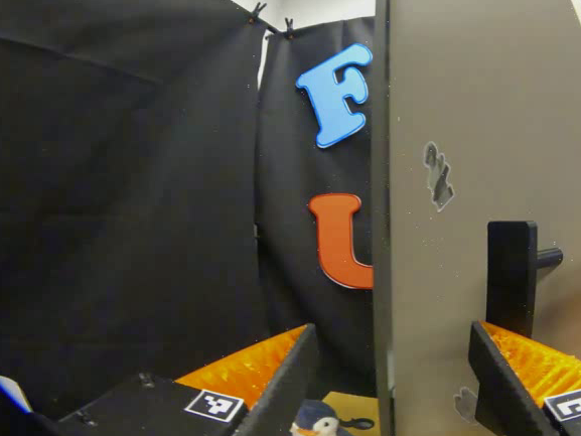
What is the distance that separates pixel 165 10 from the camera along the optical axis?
2.185 ft

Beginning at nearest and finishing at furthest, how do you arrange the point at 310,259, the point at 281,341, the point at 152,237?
the point at 281,341 → the point at 152,237 → the point at 310,259

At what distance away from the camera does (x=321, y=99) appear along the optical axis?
97.4 centimetres

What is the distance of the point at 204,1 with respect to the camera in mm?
755

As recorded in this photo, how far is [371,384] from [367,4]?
1.942 metres

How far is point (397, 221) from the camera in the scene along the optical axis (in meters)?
0.311

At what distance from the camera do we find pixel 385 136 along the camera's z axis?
327 mm

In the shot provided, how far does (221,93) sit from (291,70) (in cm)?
30.4

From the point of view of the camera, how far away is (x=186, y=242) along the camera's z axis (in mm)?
824

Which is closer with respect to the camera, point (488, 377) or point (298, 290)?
point (488, 377)

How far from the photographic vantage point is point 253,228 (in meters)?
1.009

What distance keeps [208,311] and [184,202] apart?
0.335m

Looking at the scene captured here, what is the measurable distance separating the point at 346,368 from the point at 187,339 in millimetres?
523

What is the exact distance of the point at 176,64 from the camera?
0.758m

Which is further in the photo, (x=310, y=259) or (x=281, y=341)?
(x=310, y=259)

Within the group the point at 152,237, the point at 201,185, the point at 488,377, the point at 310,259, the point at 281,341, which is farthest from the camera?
the point at 310,259

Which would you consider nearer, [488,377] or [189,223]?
[488,377]

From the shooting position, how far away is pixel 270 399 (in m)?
0.088

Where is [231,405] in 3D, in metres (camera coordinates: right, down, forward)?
(-0.023, 0.061, 0.079)

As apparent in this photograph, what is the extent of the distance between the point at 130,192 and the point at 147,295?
10.75 inches

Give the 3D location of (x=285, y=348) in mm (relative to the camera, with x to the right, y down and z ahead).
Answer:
(-6, 61, 124)

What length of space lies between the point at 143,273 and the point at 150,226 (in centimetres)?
12.9

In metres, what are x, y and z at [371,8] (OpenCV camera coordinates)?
(0.325, -1.219, 1.296)
